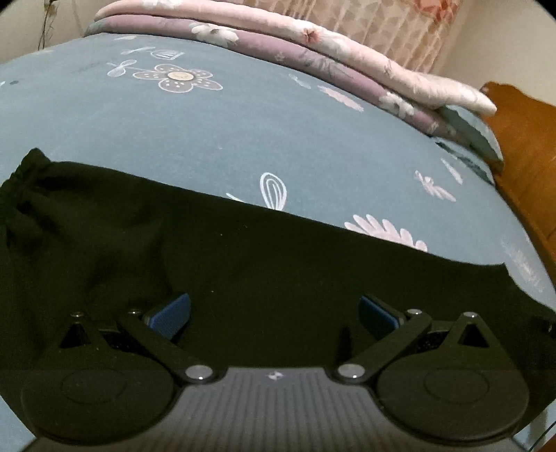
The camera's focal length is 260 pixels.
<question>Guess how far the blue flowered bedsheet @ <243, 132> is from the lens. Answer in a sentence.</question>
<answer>The blue flowered bedsheet @ <243, 132> sits about 310 millimeters away.</answer>
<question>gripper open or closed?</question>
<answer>The gripper is open, with its two fingers spread apart.</answer>
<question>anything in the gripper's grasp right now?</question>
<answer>No, there's nothing between the gripper's fingers.</answer>
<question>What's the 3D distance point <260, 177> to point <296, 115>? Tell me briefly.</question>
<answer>Just about 236 millimeters.</answer>
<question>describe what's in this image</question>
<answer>A wrist-camera view of a black gripper over dark fabric spread on a bed with a blue floral sheet, with rolled pink and purple patterned bedding and a wooden headboard or bed end behind.</answer>
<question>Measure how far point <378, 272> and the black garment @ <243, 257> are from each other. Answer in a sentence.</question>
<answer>I'd say 112 millimeters.</answer>
